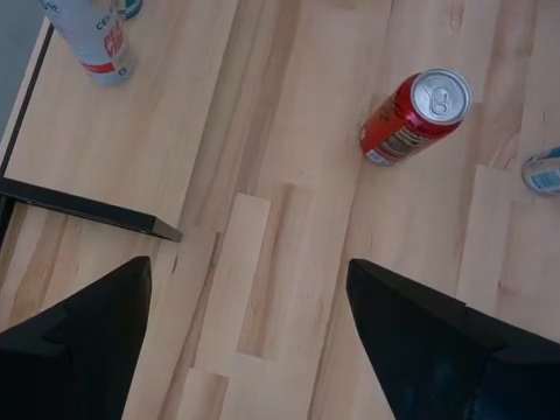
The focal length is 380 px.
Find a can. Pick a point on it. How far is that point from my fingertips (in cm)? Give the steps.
Where the fingertips would meet: at (260, 280), depth ≈ 11.0 cm
Can: at (421, 114), depth ≈ 33.5 cm
Forward = object depth − fingertip depth = 33.5 − 11.0 = 22.5 cm
Right of the fingertips ≈ 16.5 cm
Down from the fingertips ≈ -10.8 cm
Total distance = √(forward² + right² + down²) = √(22.5² + 16.5² + (-10.8)²) = 29.9 cm
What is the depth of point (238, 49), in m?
0.472
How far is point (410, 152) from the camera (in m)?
0.392
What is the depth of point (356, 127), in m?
0.459
